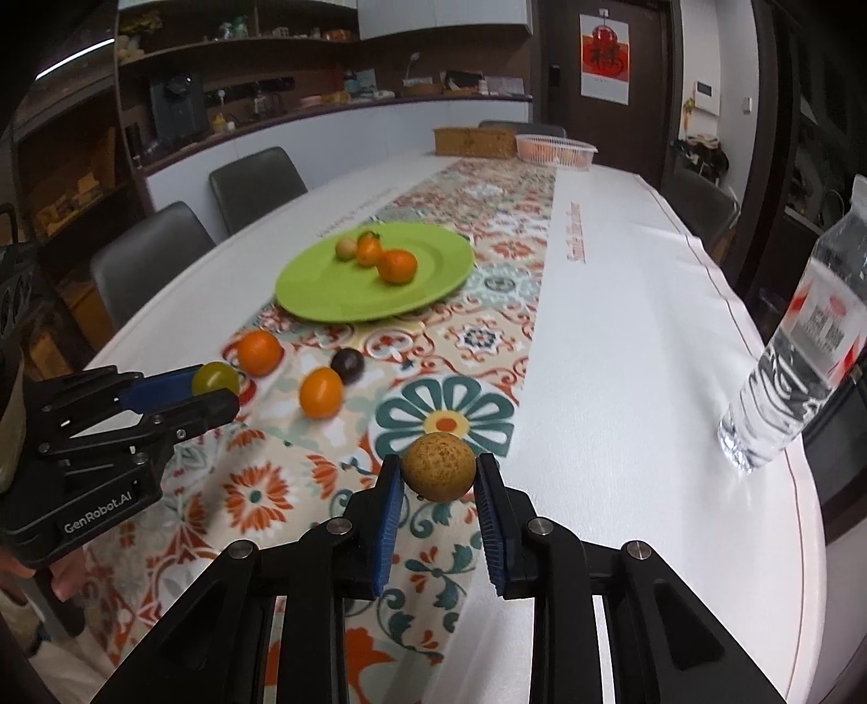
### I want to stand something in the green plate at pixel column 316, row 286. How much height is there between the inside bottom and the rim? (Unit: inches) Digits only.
0.7

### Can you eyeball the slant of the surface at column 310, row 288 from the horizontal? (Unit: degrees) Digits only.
19

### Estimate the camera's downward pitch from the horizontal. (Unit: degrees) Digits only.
42

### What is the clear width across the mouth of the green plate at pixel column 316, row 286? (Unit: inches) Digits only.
7.6

